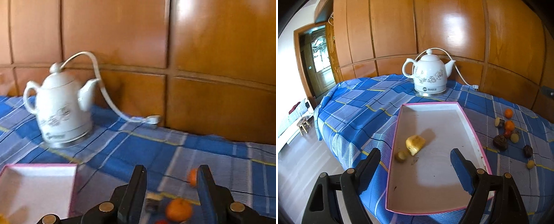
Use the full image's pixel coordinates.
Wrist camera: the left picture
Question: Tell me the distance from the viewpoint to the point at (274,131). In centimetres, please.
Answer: Estimated at 41.3 centimetres.

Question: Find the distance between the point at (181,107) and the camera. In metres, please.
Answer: Estimated at 0.506 metres.

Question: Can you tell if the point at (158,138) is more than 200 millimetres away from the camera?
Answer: Yes.

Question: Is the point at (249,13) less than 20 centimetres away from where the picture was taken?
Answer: No.

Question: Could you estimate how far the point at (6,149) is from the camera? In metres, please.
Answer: 0.430 metres or so.

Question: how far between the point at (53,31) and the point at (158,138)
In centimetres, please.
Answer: My estimate is 50.4 centimetres.

